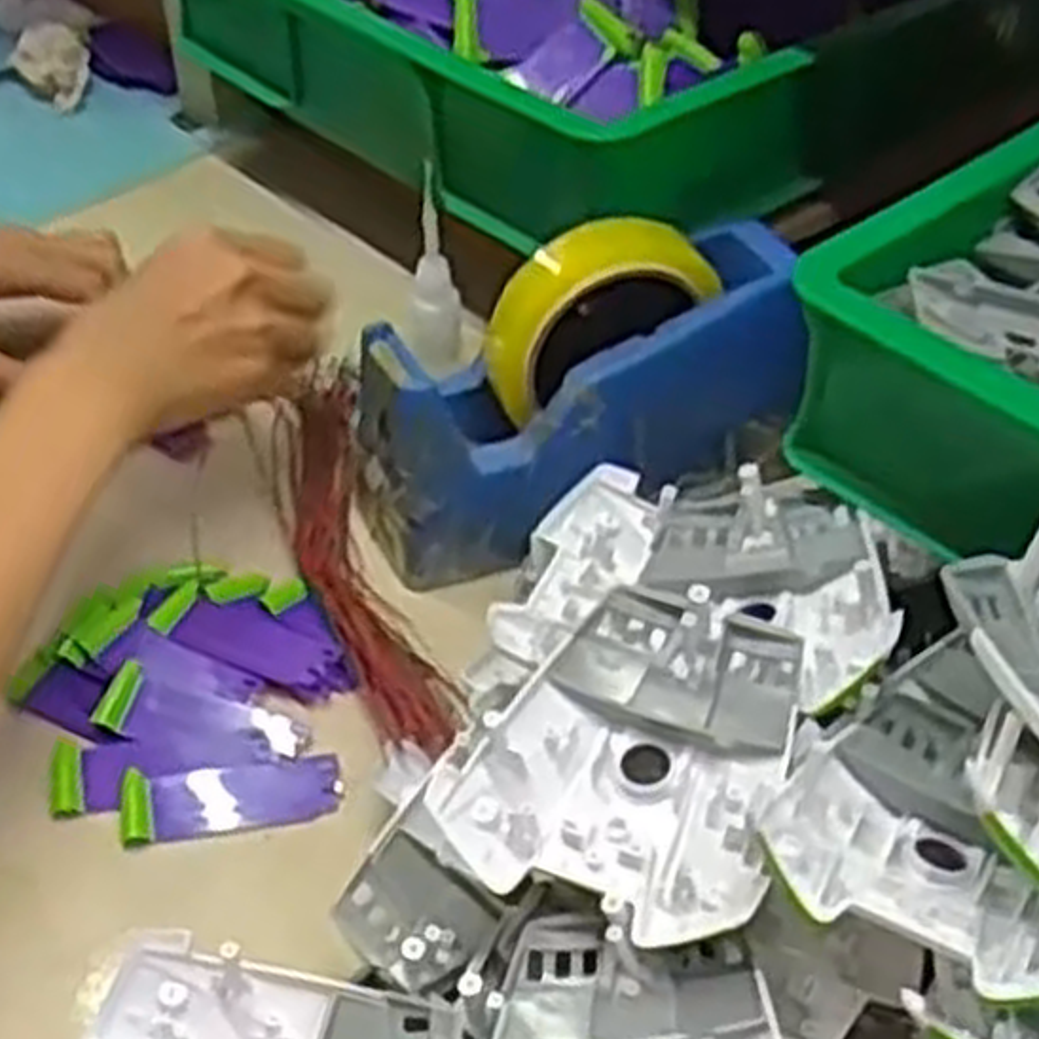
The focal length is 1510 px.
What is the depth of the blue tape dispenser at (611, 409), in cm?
63.3
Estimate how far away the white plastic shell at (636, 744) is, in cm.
46.3
